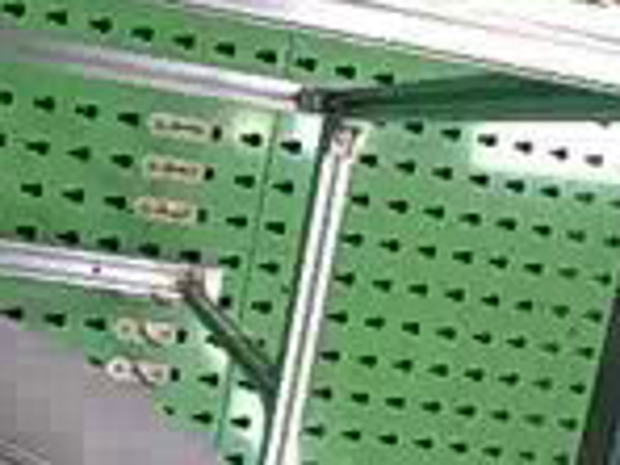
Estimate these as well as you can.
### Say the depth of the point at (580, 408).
127.9 cm.

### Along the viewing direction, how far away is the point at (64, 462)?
9.7 cm.

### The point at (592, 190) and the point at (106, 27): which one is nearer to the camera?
The point at (106, 27).

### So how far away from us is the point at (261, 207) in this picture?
111.7 cm.

